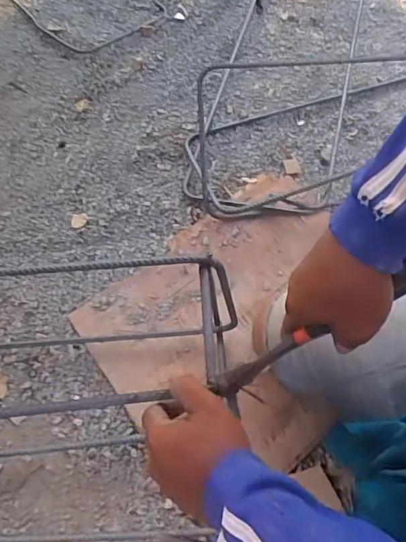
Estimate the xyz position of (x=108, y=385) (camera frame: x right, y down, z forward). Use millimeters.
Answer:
(-141, 171, 780)

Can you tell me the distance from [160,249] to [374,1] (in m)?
0.86

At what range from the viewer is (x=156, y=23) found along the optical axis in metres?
1.12

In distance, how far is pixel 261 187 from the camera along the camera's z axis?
2.992 ft

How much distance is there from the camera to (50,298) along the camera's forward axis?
0.84 m

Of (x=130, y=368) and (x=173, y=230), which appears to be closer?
(x=130, y=368)

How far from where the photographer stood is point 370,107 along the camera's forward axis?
1003mm

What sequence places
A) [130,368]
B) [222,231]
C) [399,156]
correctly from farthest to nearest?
[222,231] > [130,368] > [399,156]

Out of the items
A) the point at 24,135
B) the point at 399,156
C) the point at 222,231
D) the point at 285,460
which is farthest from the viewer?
the point at 24,135

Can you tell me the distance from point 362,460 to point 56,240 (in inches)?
23.93

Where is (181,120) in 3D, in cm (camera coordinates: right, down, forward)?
(-4.5, -31.2, 100.2)

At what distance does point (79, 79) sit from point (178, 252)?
484 millimetres

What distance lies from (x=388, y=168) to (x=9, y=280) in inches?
27.74

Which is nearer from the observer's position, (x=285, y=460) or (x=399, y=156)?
(x=399, y=156)

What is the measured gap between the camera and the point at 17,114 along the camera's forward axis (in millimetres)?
1019

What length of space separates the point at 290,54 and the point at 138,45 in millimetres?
350

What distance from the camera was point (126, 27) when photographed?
111.9cm

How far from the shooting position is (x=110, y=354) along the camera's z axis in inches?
30.96

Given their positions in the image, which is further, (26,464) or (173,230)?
(173,230)

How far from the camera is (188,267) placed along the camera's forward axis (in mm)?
828

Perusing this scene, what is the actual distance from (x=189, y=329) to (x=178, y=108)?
1.603 ft

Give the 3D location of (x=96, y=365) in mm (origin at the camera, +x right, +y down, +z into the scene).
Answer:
(-161, 142, 788)

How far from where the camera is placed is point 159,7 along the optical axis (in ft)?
3.75
